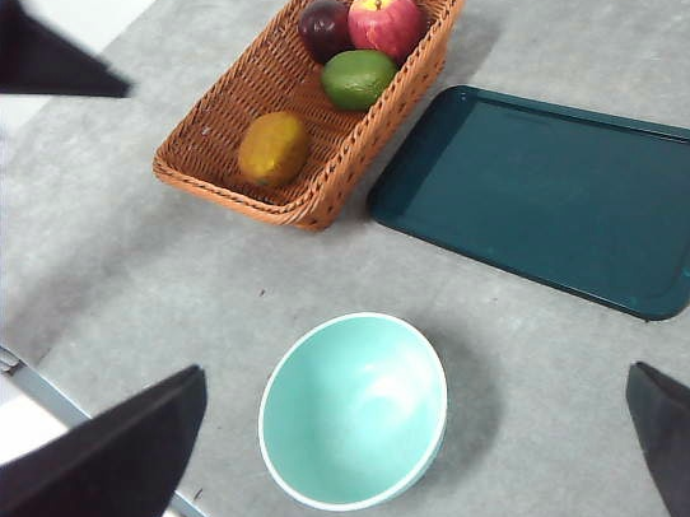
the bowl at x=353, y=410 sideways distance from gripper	Left by 4 cm
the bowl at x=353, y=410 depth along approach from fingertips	23 cm
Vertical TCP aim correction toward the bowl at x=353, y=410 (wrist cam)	Down
